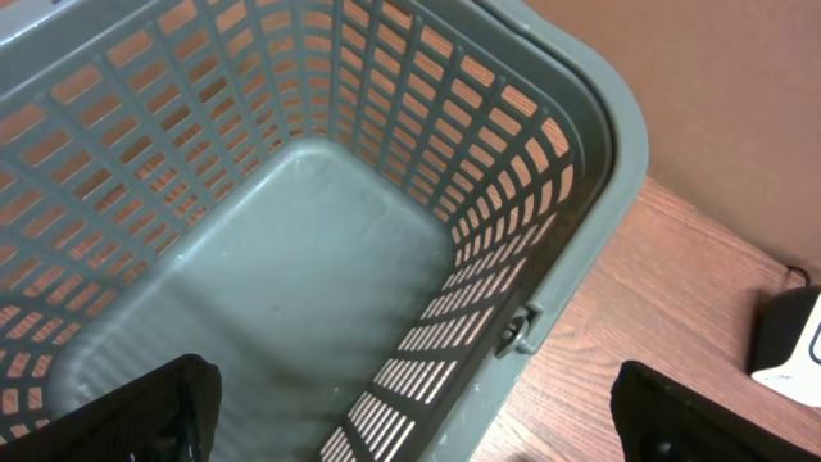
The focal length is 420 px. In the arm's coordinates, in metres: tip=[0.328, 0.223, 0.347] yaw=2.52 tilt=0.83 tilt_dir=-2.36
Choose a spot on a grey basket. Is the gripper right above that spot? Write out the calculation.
Grey basket: pixel (321, 181)
Spot straight below the gripper: (349, 387)
Gap right in the picture ≈ -0.043 m
Gap up in the picture ≈ 0.215 m
Picture right, in the arm's axes = (cos(yaw), sin(yaw)) = (cos(2.52), sin(2.52)) = (-0.813, 0.582)
Picture up, in the arm's axes = (-sin(yaw), cos(yaw)) = (-0.582, -0.813)
Move = gap right × picture right + gap up × picture up = -0.043 × (-0.813, 0.582) + 0.215 × (-0.582, -0.813) = (-0.090, -0.200) m
New position = tip + move = (0.328, 0.223) + (-0.090, -0.200) = (0.238, 0.023) m
Length of the move = √((-0.090)² + (-0.200)²) = 0.219 m
Lined up (within 0.02 m)? 0.219 ≥ 0.02, so no
